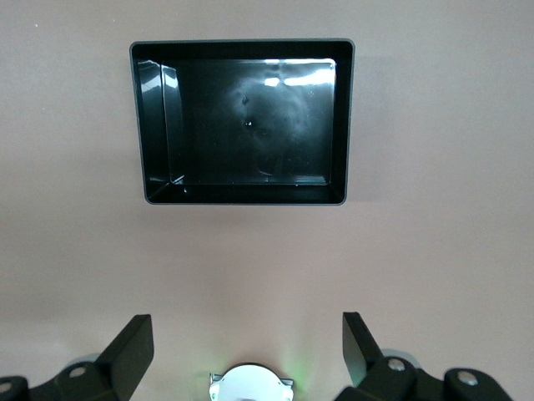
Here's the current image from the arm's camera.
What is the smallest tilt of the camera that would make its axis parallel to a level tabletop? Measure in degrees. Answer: 74
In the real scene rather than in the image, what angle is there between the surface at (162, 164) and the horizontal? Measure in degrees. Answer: 84
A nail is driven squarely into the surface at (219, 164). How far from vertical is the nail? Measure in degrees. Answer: 0
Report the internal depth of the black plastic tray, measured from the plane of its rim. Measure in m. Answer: 0.08
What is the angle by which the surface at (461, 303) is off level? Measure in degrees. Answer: 0
